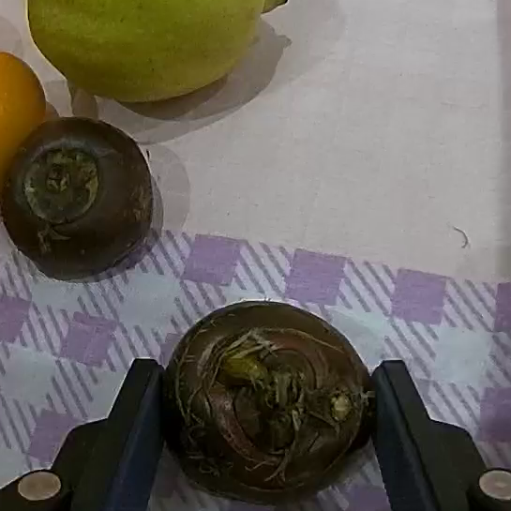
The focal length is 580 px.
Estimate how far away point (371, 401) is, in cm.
10.8
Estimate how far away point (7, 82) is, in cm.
13.6
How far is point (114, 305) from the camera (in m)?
0.137
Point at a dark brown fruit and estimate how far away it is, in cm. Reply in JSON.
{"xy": [267, 403], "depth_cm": 9.9}
